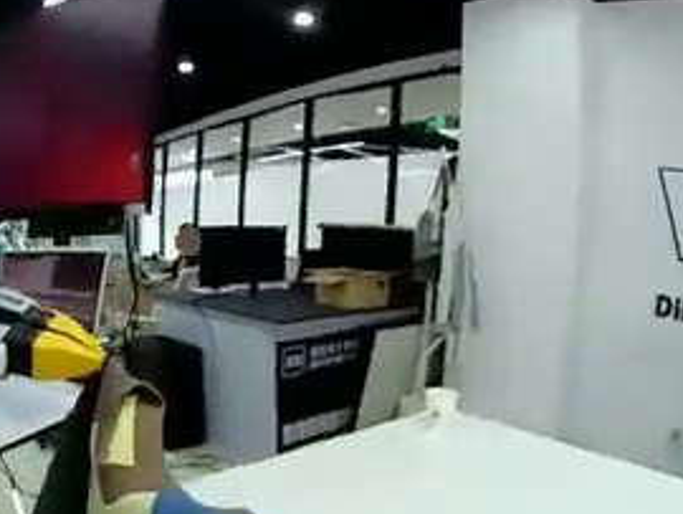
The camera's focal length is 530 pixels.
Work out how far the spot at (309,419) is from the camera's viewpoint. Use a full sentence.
The spot at (309,419) lies at roughly 250.2 cm from the camera.
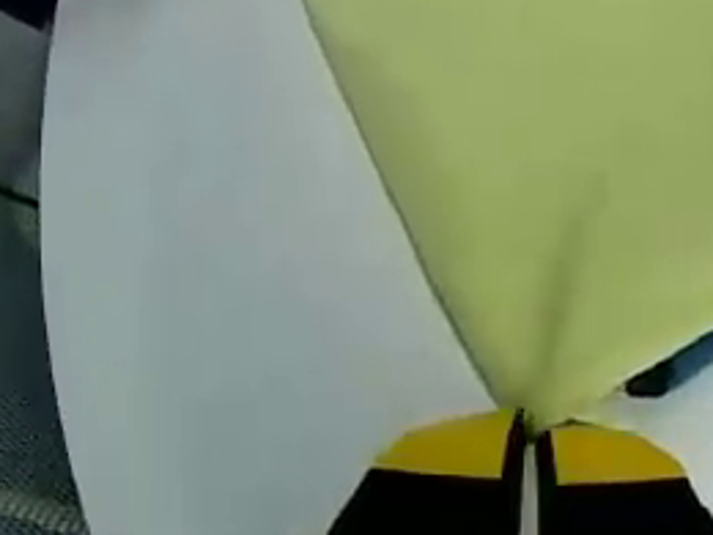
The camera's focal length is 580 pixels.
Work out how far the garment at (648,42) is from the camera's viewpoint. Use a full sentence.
The garment at (648,42) lies at roughly 14.4 cm from the camera.
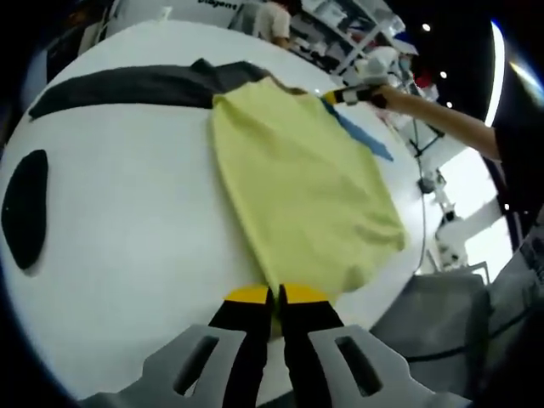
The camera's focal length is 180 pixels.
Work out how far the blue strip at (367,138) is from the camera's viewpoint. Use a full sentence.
The blue strip at (367,138) lies at roughly 48.9 cm from the camera.
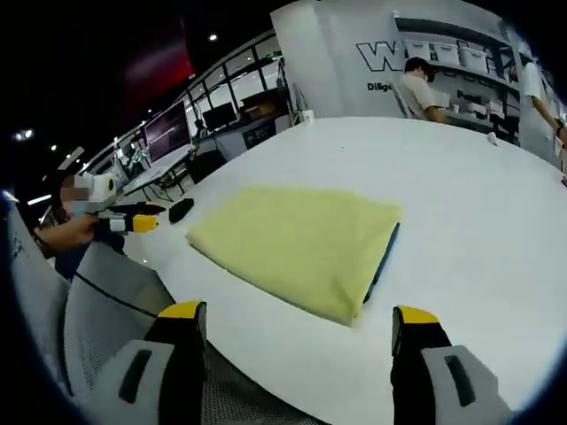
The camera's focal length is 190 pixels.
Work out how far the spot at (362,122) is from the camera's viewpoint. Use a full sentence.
The spot at (362,122) lies at roughly 82.4 cm from the camera.
